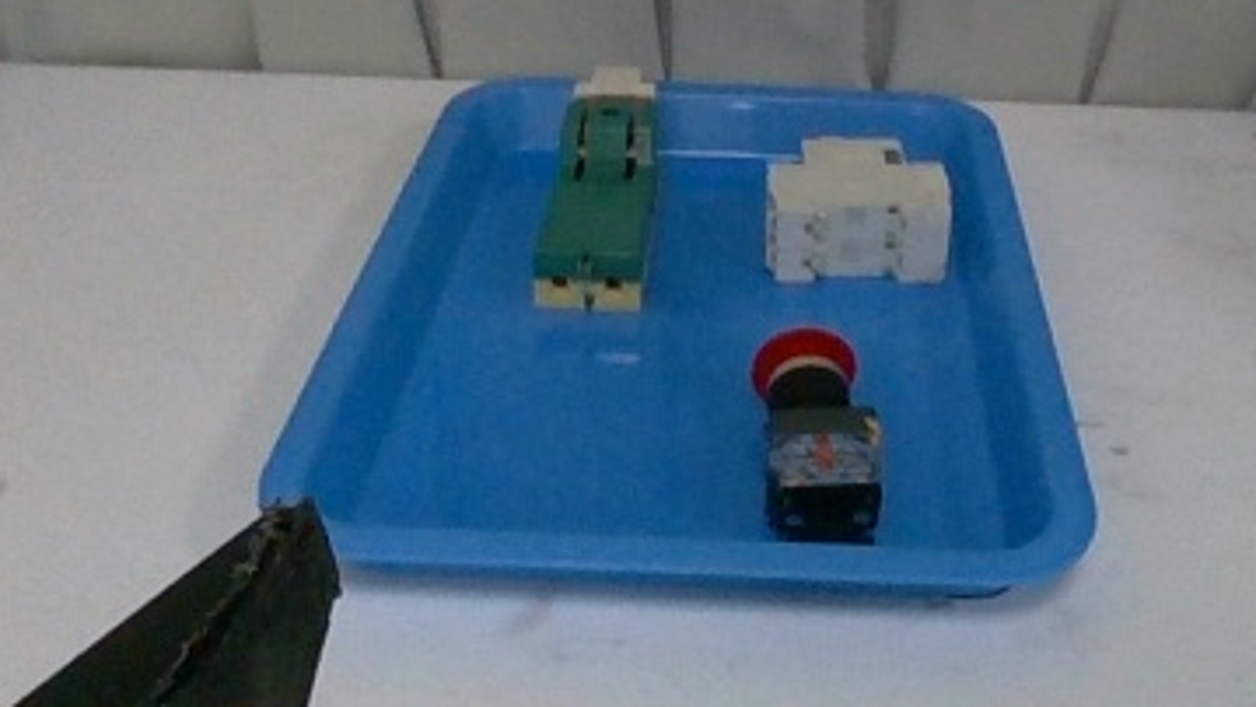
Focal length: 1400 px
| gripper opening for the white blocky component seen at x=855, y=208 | 8 cm |
